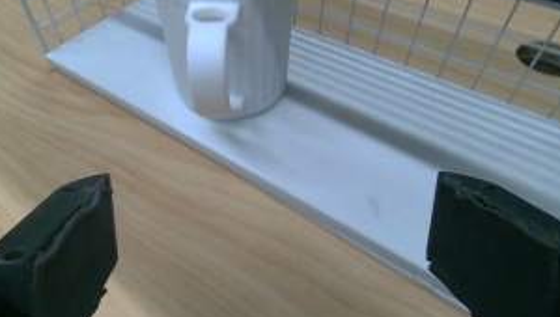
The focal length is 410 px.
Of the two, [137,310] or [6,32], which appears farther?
[6,32]

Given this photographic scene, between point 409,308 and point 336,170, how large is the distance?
8.7 centimetres

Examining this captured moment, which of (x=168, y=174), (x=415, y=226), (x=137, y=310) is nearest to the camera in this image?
(x=137, y=310)

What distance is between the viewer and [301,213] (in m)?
0.250

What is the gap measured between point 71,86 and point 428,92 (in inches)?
11.06

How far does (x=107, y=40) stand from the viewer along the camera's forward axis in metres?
0.338

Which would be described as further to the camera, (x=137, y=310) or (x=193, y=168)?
(x=193, y=168)

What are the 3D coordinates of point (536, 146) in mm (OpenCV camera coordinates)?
(164, -8, 278)

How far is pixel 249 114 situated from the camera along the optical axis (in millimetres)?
275

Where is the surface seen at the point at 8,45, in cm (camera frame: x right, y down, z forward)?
(-25.6, -10.7, 35.6)

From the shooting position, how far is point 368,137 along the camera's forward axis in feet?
0.908

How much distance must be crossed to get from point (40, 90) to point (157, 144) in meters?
0.125

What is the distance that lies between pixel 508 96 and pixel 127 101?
0.285 m

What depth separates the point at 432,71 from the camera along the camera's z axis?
0.340m

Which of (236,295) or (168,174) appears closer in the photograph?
(236,295)

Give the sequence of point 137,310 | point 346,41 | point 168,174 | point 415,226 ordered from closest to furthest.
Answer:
point 137,310 < point 415,226 < point 168,174 < point 346,41

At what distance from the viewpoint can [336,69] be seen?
321mm

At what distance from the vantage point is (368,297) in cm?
22.0

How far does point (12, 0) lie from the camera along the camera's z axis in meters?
0.409

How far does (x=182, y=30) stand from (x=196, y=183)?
0.317 feet

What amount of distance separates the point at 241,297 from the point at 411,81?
204 millimetres

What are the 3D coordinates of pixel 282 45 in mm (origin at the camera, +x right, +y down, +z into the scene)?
(1, -70, 255)

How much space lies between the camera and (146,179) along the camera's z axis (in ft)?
0.862
